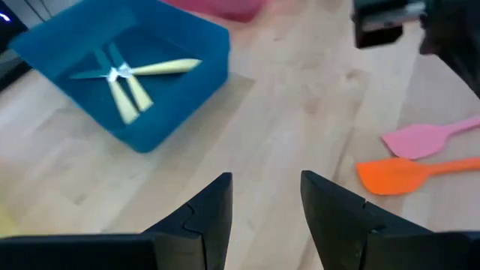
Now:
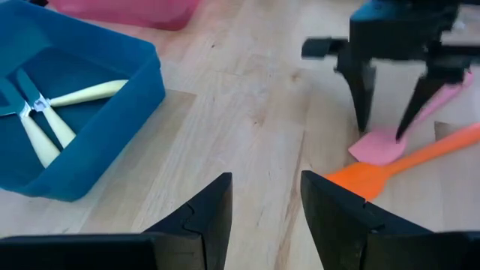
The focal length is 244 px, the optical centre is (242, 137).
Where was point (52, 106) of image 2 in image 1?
[134, 74]
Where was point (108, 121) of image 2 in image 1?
[184, 90]
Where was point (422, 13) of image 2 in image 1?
moved
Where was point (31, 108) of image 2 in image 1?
[118, 74]
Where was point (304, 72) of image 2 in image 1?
[360, 73]
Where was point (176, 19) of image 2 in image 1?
[246, 12]
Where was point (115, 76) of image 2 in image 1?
[187, 55]
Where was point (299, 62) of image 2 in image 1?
[355, 63]
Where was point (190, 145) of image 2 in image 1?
[246, 123]
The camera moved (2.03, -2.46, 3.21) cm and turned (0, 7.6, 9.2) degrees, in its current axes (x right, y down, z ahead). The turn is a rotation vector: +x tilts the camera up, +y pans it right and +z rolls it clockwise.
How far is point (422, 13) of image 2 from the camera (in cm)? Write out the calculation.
In image 1: it moved, so can't triangulate
Depth ≈ 17.1 cm
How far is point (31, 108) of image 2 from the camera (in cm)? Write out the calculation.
In image 1: (118, 74)
Lens distortion: small
Without the rotation = (118, 74) rotated by (0, -7.6, -9.2) degrees = (65, 94)
Parallax in x = 65 - 31 = 34 px
Pixels from centre = 65 - 242 = -177 px
Depth = (focal length * move right - pixels from centre * move ahead) / parallax = (244 * 2.03 - (-177) * 3.21) / 34 = (495.32 - (-568.17)) / 34 = 1063.49 / 34 = 31.3 cm
